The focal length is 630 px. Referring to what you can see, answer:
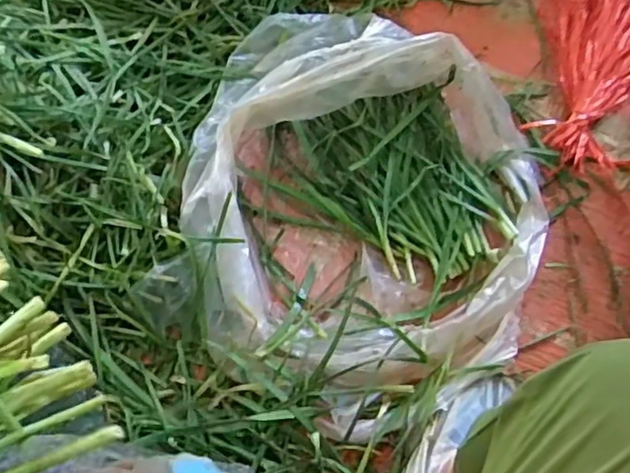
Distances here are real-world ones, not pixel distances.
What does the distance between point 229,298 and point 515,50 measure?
0.64 meters

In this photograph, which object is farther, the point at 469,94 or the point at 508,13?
the point at 508,13

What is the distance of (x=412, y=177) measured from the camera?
3.020 feet

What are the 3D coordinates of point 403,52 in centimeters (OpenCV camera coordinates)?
(12.7, -26.3, 90.9)

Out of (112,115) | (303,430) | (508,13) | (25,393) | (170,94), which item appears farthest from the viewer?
(508,13)

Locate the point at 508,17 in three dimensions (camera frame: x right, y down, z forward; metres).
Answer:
(0.330, -0.373, 1.089)

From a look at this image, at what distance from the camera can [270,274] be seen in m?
0.90

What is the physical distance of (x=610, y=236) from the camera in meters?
0.94

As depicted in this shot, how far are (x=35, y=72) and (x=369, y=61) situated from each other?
1.552 feet

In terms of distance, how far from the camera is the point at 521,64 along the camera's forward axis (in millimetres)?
1040

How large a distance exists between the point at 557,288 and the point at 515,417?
438 millimetres

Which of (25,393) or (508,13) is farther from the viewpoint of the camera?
(508,13)

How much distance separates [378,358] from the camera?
30.66 inches

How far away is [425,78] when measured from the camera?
3.182 feet

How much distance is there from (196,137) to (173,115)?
8.5 cm

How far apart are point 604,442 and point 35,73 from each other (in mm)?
838

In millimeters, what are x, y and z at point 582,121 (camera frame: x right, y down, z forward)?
(406, -174, 967)

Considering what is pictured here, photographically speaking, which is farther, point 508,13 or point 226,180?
point 508,13

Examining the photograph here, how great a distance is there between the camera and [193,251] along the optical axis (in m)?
0.83

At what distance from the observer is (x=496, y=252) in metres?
0.87

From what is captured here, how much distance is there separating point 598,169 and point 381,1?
0.46 meters

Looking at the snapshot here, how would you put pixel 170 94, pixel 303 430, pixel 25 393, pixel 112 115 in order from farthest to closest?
pixel 170 94 > pixel 112 115 > pixel 303 430 > pixel 25 393

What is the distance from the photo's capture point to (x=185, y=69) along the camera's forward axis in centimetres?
101.3
